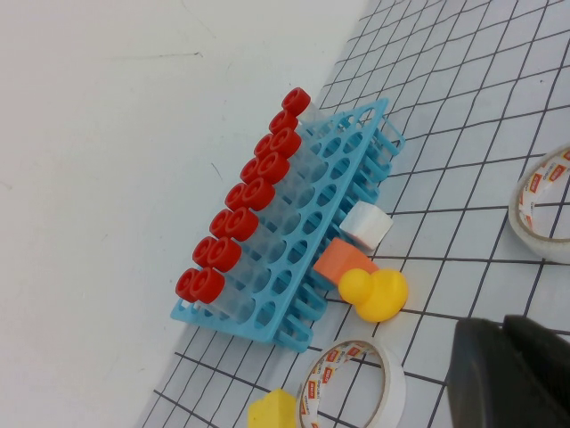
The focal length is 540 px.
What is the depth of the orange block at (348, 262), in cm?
45.0
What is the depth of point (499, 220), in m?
0.408
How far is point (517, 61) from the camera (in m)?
0.510
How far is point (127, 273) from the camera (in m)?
0.632
